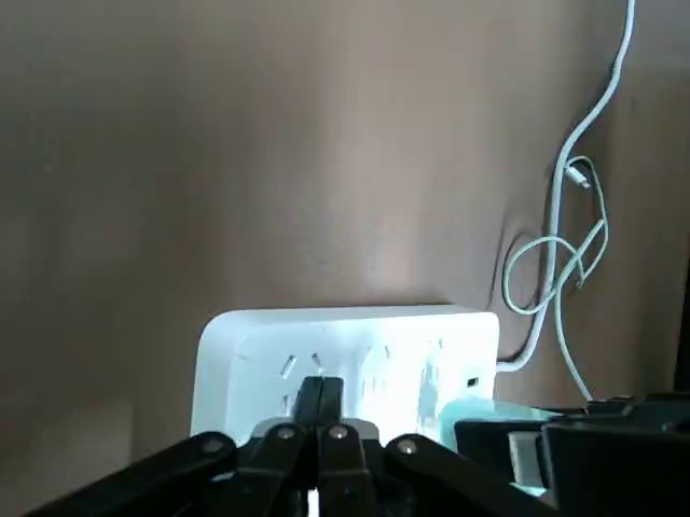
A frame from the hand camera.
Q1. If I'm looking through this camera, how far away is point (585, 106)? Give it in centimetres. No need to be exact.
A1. 41

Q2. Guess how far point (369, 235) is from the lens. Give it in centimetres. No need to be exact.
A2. 22

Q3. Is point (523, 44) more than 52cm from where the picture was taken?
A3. No

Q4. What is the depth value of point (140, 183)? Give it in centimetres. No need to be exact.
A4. 14

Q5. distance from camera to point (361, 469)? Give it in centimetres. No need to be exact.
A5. 9

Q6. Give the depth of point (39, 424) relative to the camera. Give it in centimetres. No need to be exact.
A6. 13

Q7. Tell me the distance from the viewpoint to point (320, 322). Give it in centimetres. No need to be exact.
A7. 16

